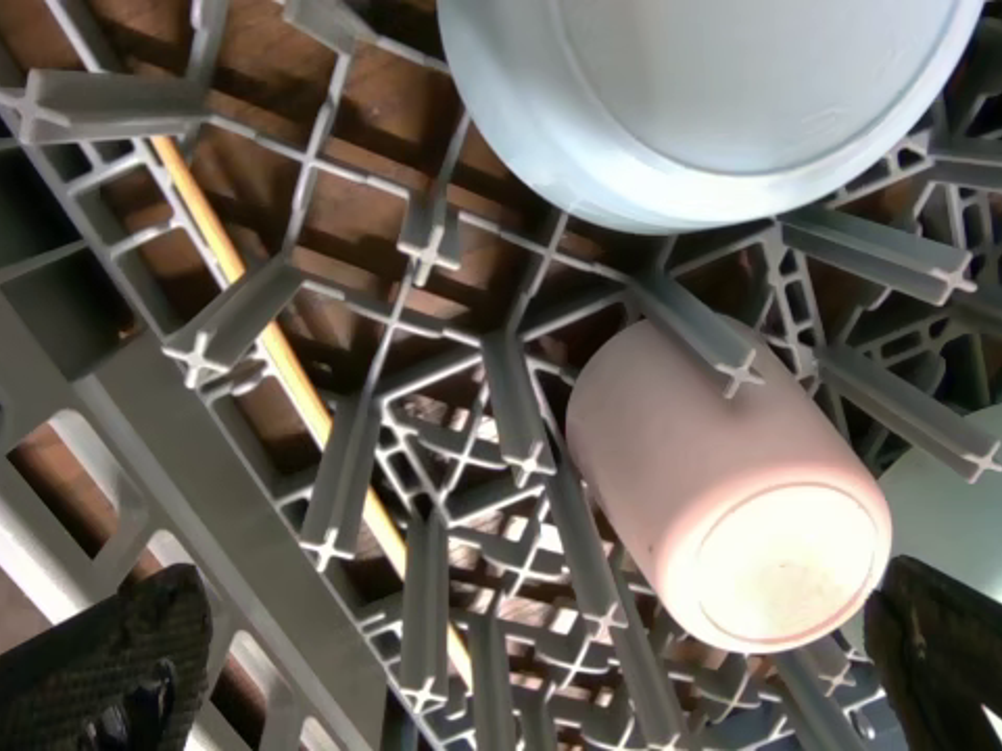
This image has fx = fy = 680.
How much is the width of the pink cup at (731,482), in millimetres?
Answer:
59
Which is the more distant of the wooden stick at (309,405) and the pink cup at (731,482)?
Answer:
wooden stick
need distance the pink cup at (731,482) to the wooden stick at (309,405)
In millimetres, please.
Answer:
141
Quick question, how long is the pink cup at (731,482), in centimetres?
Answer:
10.0
